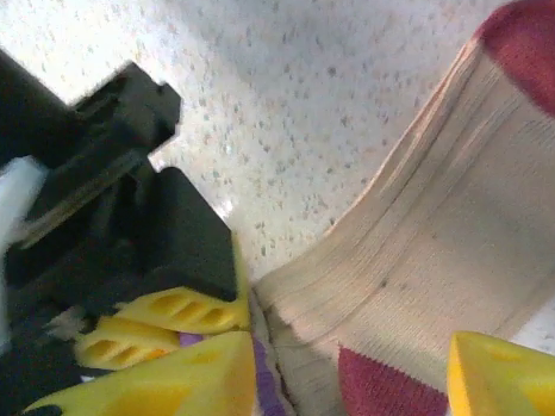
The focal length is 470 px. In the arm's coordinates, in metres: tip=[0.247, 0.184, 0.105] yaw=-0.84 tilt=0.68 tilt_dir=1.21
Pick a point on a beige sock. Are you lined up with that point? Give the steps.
Beige sock: at (522, 202)
Spot straight below the gripper: (433, 301)
Gap right in the image ≈ 0.034 m
Gap up in the image ≈ 0.038 m
Image right, in the arm's axes = (cos(yaw), sin(yaw)) = (cos(-0.84), sin(-0.84)) = (0.667, -0.745)
Image up, in the arm's axes = (-sin(yaw), cos(yaw)) = (0.745, 0.667)
Move = gap right × image right + gap up × image up = 0.034 × (0.667, -0.745) + 0.038 × (0.745, 0.667) = (0.051, 0.000) m
New position = tip + move = (0.247, 0.184) + (0.051, 0.000) = (0.298, 0.184) m
Length of the move = √(0.051² + 0.000²) = 0.051 m
Lined up (within 0.02 m)? 0.051 ≥ 0.02, so no
